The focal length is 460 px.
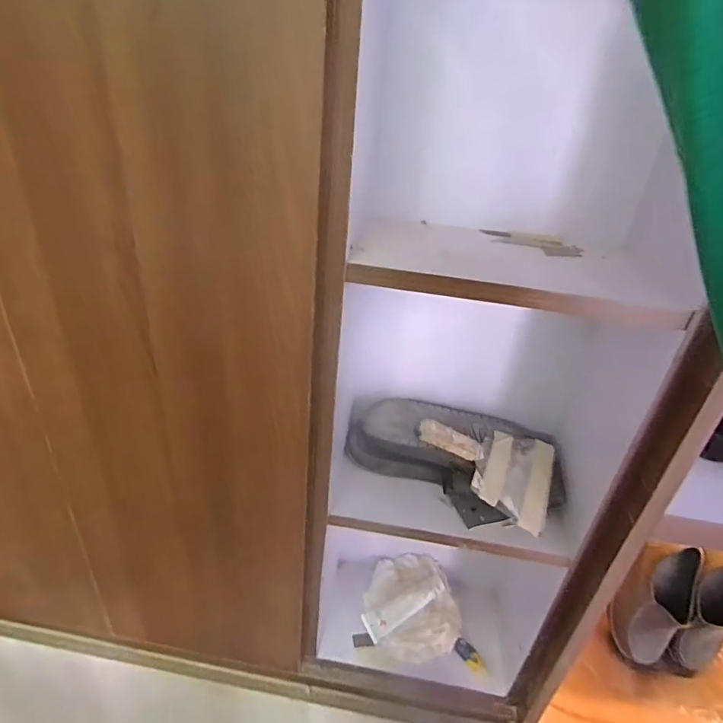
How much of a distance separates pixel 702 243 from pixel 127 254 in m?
0.453

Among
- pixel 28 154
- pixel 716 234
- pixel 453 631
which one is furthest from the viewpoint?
pixel 453 631

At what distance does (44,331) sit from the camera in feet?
1.674

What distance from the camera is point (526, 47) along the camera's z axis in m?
0.494

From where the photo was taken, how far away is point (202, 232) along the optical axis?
1.399 feet

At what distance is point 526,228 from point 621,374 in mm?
219

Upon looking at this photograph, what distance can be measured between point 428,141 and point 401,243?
0.164 meters

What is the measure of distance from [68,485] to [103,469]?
0.078 m

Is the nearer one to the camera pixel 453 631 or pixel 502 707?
pixel 502 707

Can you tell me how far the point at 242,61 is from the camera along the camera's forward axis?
35.2cm

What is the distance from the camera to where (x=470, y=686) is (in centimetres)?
78.7

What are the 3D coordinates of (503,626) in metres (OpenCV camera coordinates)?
(0.269, 0.502, 0.870)

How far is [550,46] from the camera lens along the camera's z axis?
484 millimetres

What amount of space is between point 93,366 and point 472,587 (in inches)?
31.02

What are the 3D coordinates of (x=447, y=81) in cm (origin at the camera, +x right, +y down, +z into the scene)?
(10.0, -32.8, 53.7)

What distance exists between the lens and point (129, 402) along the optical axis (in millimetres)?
544

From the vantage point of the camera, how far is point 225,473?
0.582 meters

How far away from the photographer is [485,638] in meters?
0.879

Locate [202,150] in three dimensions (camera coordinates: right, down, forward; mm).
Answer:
(-134, -178, 387)

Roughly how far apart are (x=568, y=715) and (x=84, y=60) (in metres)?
1.087

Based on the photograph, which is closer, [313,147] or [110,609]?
[313,147]

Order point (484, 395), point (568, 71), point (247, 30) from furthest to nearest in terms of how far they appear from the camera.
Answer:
point (484, 395) > point (568, 71) > point (247, 30)
